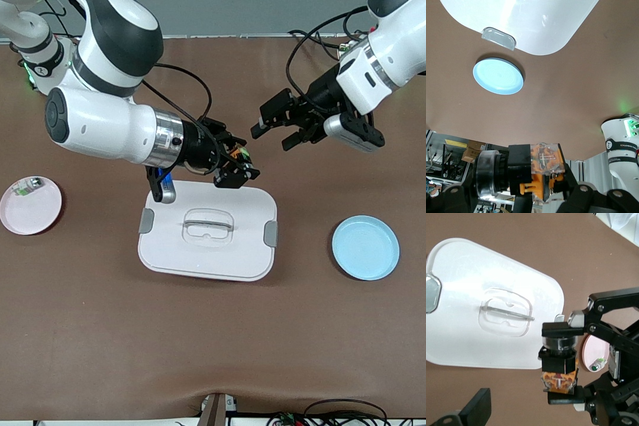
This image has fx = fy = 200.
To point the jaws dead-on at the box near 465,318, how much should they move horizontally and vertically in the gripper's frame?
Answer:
Left: 6.3 inches, up: 2.2 inches
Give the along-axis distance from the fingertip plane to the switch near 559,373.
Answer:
1.9 inches
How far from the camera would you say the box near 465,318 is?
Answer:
14.9 inches
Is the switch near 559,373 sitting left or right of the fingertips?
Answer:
Right
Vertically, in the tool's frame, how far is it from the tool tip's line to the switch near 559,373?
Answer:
Up: 0.3 inches
